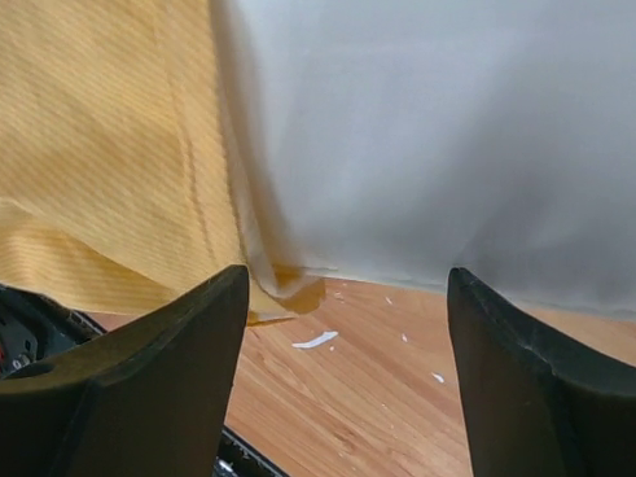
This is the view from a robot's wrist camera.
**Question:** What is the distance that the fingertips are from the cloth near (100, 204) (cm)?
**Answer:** It's 7.8 centimetres.

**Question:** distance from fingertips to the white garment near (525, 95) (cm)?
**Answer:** roughly 7.2 centimetres

